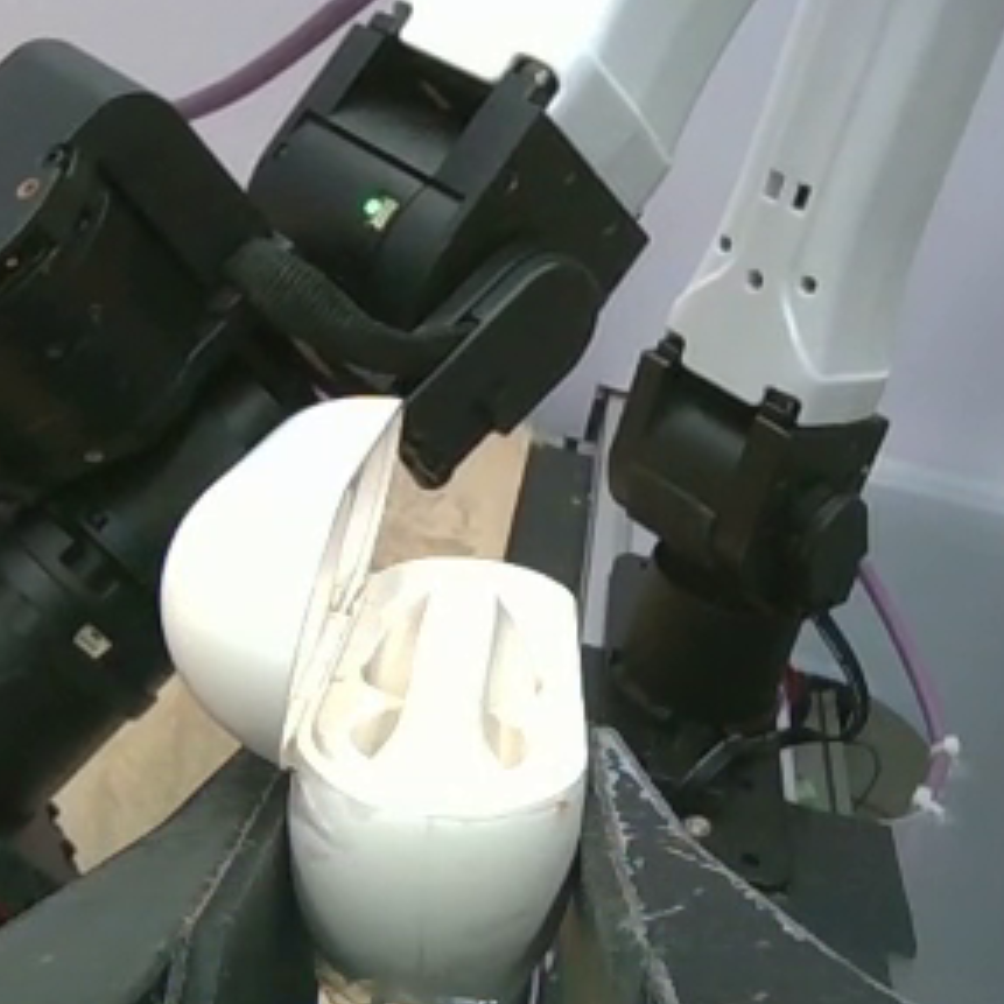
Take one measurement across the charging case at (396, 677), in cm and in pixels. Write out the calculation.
Physical size ≈ 5.4 cm
Edge pixels: (273, 435), (536, 949)
Size in pixels = √((536 − 273)² + (949 − 435)²) = 577 px
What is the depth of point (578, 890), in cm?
10.9
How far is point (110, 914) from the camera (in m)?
0.090
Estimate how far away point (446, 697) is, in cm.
11.3
